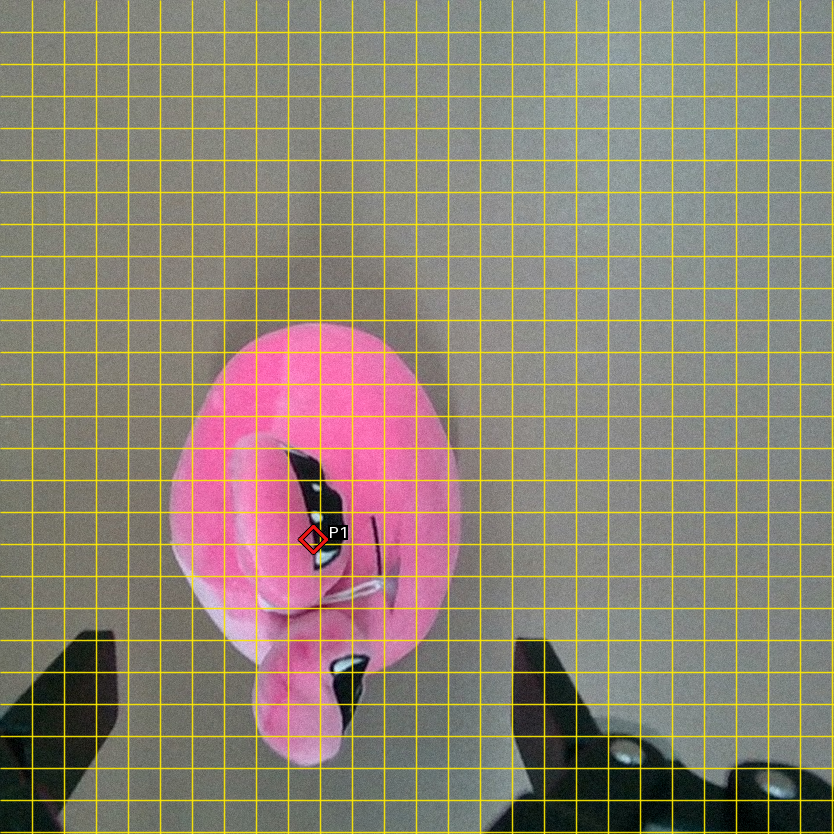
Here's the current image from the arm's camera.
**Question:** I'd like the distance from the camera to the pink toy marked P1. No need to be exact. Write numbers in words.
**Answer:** nine inches

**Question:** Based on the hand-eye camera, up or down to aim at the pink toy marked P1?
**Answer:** up

